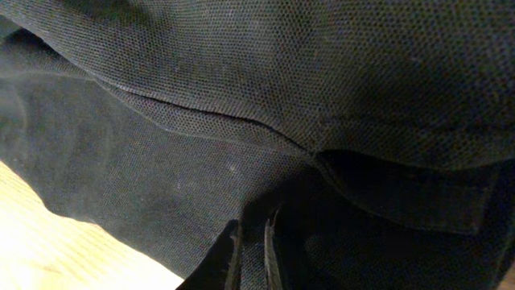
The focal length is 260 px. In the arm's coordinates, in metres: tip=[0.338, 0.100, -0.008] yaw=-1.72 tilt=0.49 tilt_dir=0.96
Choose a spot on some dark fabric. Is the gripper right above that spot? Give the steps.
Dark fabric: at (383, 124)
Spot straight below the gripper: (259, 234)
Gap right in the image ≈ 0.039 m
Gap up in the image ≈ 0.044 m
Image right, in the arm's axes = (cos(yaw), sin(yaw)) = (cos(-1.72), sin(-1.72)) = (-0.149, -0.989)
Image up, in the arm's axes = (-sin(yaw), cos(yaw)) = (0.989, -0.149)
Move = gap right · image right + gap up · image up = 0.039 · (-0.149, -0.989) + 0.044 · (0.989, -0.149) = (0.038, -0.045) m
Target = tip + move = (0.338, 0.100) + (0.038, -0.045) = (0.376, 0.055) m
Distance to move = √(0.038² + (-0.045)²) = 0.059 m
Lined up (within 0.02 m)? 0.059 ≥ 0.02, so no
